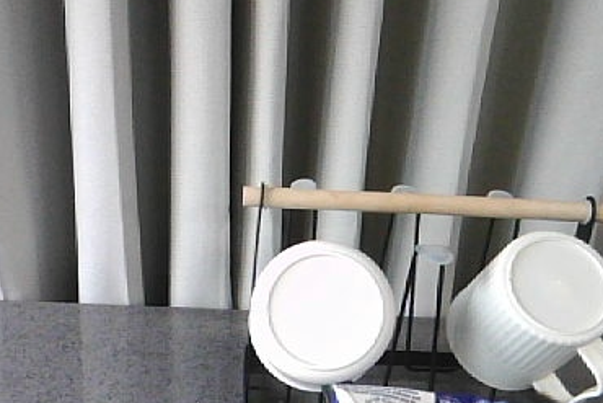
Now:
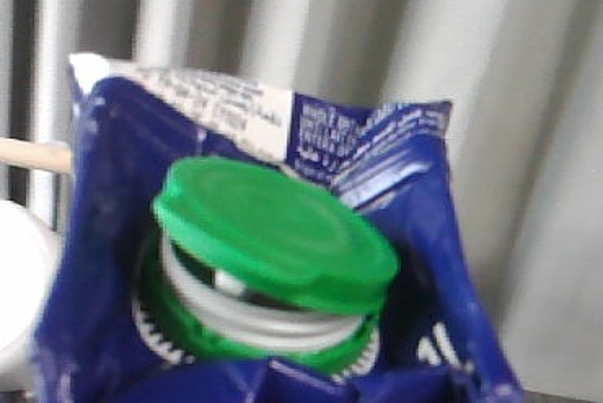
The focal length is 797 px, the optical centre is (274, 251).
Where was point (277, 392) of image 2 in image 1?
on the gripper
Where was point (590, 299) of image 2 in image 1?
out of view
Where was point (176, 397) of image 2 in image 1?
on the gripper
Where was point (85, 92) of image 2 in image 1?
moved
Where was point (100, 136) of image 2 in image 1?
moved
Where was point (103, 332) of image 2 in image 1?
on the gripper
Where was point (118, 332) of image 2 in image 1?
on the gripper
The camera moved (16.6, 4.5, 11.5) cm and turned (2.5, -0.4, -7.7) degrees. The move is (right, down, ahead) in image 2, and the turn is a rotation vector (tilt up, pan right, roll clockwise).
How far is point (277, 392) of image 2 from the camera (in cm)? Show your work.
Same point in image 1: it moves with the camera, so can't triangulate
Estimated depth: about 7.5 cm
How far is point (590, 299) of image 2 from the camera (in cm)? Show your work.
Same point in image 1: out of view, so can't triangulate
Estimated depth: about 58.7 cm
